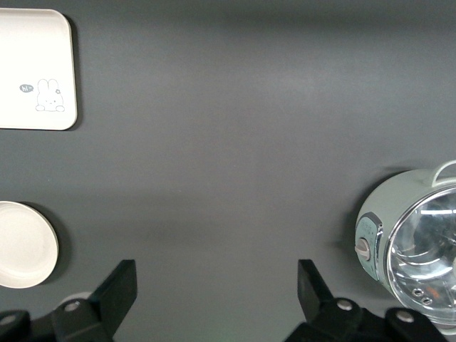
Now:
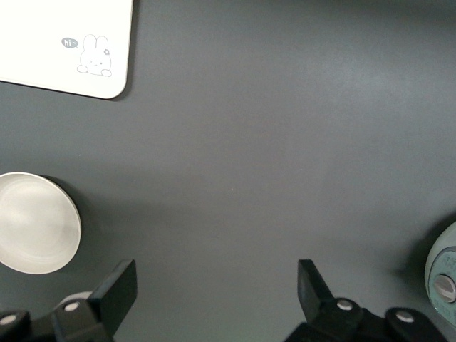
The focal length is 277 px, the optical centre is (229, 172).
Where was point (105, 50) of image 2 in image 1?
[57, 90]
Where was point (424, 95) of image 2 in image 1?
[325, 89]
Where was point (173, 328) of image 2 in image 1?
[151, 322]
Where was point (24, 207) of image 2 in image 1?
[7, 232]
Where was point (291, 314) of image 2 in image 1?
[251, 294]
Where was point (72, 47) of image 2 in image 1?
[29, 91]
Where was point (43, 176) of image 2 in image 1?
[20, 202]
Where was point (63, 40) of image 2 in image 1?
[21, 86]
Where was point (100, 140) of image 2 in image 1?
[64, 164]
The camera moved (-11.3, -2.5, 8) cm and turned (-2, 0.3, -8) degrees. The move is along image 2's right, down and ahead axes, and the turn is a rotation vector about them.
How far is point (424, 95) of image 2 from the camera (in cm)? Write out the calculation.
In image 1: (325, 89)
Lens distortion: small
Corrected for the turn = (325, 89) rotated by (2, -0.3, 8) degrees = (336, 93)
Parallax in x = 336 − 424 = -88 px
Pixels from centre = 336 − 229 = 107 px
Depth = (focal length × move right − pixels from centre × move ahead) ÷ parallax = (277 × (-11.3) − 107 × 8) ÷ (-88) = (-3130.1 − 856) ÷ (-88) = -3986.1 ÷ (-88) = 45.3 cm
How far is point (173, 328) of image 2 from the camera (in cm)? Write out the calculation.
In image 1: (151, 322)
Lens distortion: small
Corrected for the turn = (151, 322) rotated by (2, -0.3, 8) degrees = (132, 298)
Parallax in x = 132 − 173 = -41 px
Pixels from centre = 132 − 229 = -97 px
Depth = (focal length × move right − pixels from centre × move ahead) ÷ parallax = (277 × (-11.3) − (-97) × 8) ÷ (-41) = (-3130.1 − (-776)) ÷ (-41) = -2354.1 ÷ (-41) = 57.4 cm
